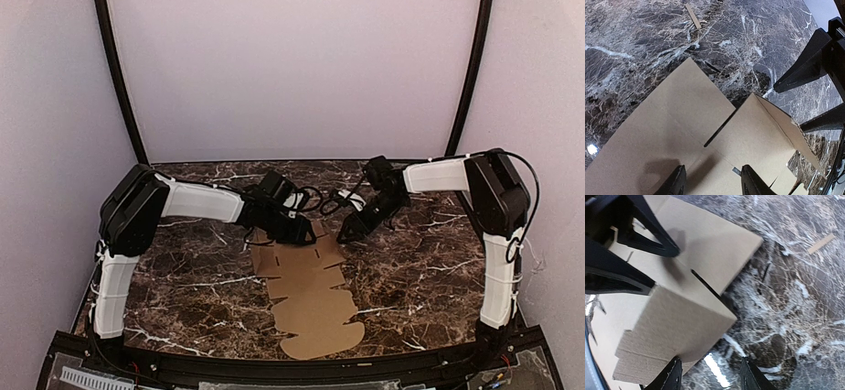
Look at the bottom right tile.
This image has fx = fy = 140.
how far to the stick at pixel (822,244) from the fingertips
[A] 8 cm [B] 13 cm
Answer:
B
